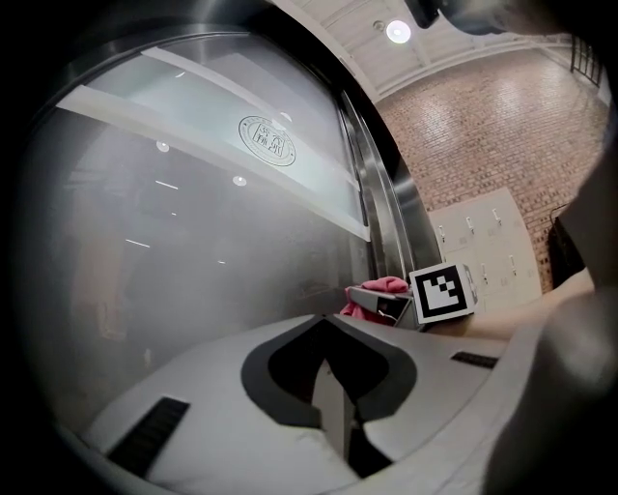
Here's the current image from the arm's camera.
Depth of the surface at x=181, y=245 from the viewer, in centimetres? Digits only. 11.6
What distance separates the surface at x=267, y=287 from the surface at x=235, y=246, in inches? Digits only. 2.6
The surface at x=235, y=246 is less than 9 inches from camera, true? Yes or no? Yes
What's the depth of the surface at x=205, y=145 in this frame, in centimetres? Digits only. 14.8
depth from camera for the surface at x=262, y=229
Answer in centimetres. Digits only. 19.1
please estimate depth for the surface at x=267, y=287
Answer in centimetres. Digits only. 17.7
